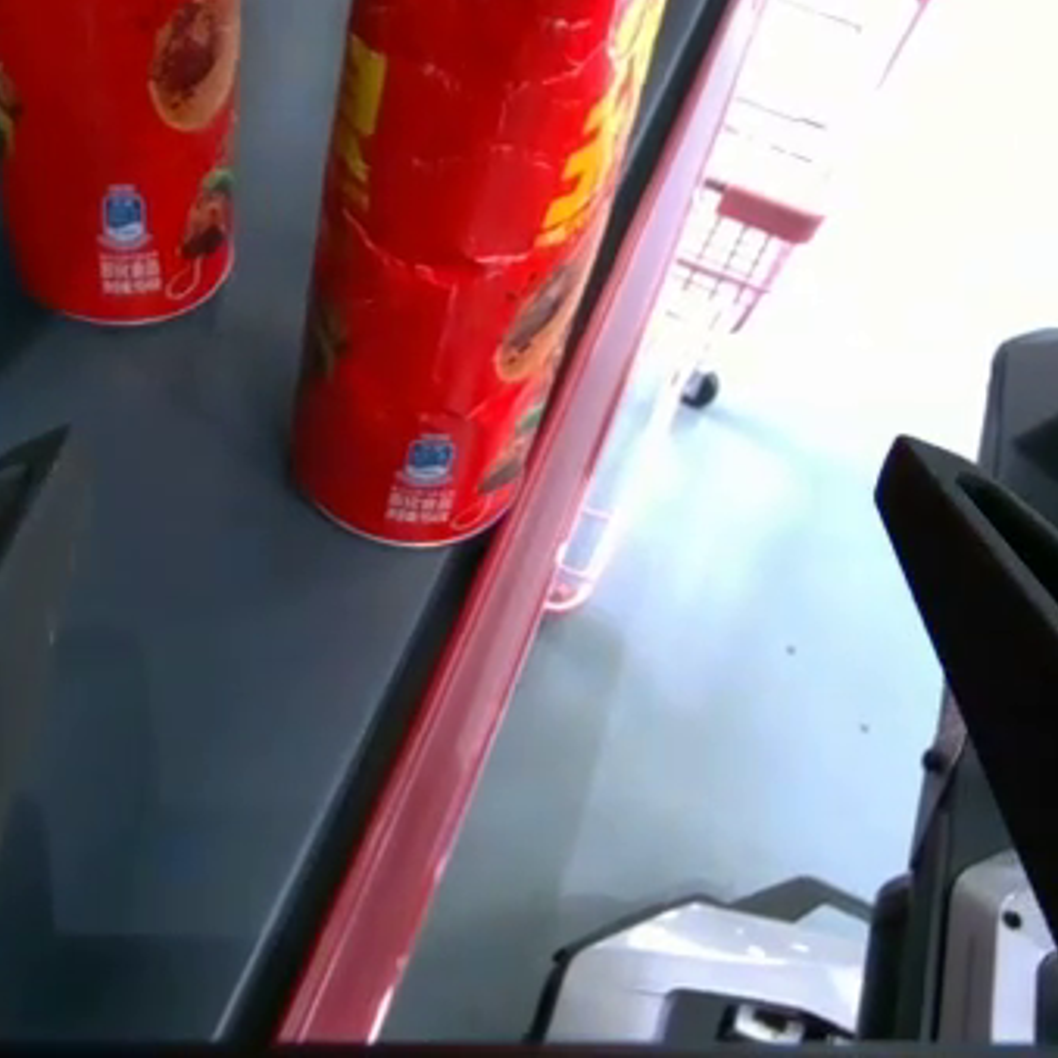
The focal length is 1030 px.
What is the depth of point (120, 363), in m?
0.293
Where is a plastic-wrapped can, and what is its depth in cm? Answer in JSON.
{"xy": [500, 29], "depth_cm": 16.0}
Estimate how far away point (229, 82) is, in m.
0.256
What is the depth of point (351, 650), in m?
0.252
